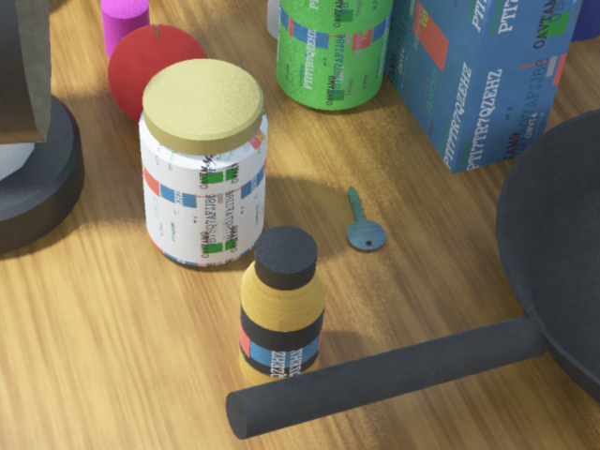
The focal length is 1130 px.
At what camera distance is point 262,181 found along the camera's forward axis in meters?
0.621

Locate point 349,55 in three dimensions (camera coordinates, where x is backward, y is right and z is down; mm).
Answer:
(-700, 30, -105)

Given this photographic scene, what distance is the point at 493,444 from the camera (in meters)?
0.579

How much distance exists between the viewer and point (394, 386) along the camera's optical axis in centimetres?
53.3

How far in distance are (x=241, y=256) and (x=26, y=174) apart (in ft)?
0.432

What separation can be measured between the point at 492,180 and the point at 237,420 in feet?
0.899

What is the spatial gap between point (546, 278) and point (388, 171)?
0.121 meters

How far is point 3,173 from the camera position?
24.99 inches

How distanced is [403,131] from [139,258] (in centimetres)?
19.6

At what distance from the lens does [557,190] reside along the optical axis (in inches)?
26.83

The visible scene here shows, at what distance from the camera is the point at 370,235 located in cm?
66.4

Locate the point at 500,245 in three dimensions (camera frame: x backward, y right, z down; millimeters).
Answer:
(-609, 107, 11)

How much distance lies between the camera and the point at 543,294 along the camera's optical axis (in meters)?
0.641

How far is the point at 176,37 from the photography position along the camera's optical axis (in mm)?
691

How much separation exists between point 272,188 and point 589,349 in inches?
8.22

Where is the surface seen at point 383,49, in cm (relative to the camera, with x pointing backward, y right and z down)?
(-72.1, 5.3, -11.2)

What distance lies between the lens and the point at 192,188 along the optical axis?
0.592m
